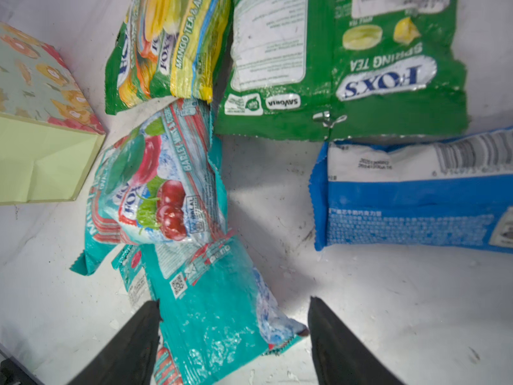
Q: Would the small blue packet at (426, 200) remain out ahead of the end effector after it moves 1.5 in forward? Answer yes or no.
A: No.
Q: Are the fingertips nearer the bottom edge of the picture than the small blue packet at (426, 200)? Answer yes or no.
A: Yes.
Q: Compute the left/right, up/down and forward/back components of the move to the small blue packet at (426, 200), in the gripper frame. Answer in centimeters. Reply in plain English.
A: The TCP reaches the small blue packet at (426, 200) after a tool-frame translation of 9.5 cm right, 3.5 cm up and 2.7 cm forward.
